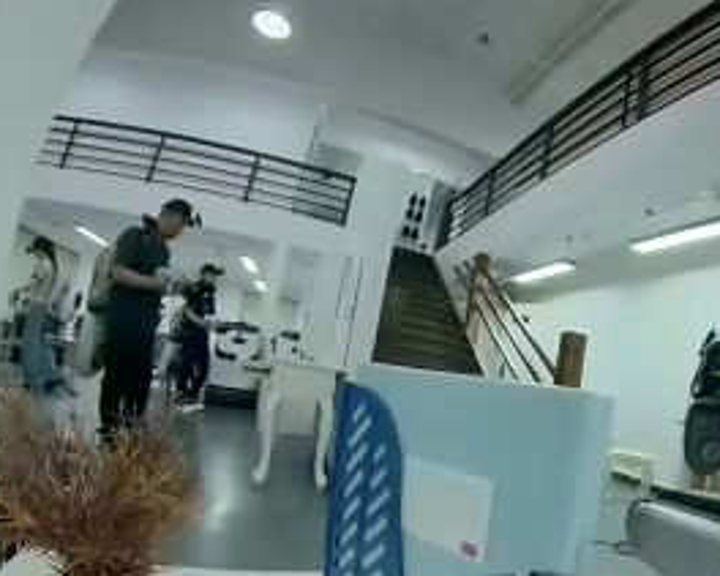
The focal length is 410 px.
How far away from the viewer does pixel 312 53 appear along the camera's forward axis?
260.80 inches

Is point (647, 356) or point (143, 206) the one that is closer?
point (647, 356)

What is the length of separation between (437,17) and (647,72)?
13.901 ft

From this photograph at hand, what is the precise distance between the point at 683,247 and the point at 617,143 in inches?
51.50

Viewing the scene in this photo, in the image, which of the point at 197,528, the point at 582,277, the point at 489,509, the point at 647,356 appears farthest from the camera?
the point at 582,277

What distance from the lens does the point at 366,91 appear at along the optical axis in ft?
22.219

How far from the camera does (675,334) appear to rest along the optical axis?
285.5 centimetres

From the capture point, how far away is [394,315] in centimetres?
247.0

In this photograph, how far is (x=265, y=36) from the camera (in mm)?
6374

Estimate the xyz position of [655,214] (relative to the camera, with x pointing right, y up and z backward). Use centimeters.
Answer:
(247.0, 75.7, -296.1)

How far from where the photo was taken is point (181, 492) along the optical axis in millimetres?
371

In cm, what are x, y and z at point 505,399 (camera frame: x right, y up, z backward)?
(8.7, -6.8, -23.4)

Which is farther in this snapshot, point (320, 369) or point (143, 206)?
point (143, 206)

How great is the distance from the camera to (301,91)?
6.832 metres

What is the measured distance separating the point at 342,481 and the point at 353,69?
735.4 centimetres

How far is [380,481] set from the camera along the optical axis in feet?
1.014

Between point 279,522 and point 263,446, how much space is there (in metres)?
0.610

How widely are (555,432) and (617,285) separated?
4.385m

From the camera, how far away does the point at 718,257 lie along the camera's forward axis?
258.5 centimetres

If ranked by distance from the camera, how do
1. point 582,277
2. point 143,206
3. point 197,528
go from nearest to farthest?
point 197,528 → point 582,277 → point 143,206

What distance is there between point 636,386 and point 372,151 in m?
6.170

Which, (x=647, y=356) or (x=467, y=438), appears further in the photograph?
(x=647, y=356)

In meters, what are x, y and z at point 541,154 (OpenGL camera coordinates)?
(1.815, 1.492, -4.063)
